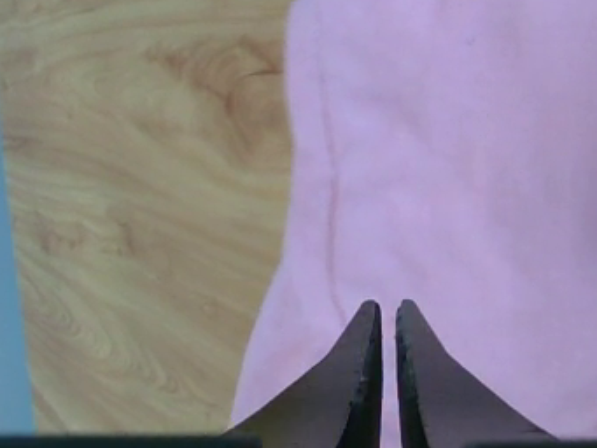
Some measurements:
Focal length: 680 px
Prompt: Give me the range from the camera to the spot at (456, 74).
Response: 19.3 cm

Prompt: Give me the range from the camera to the spot at (146, 217).
Response: 41.2 cm

Prompt: For this image, determine the depth of the spot at (23, 60).
Response: 56.8 cm

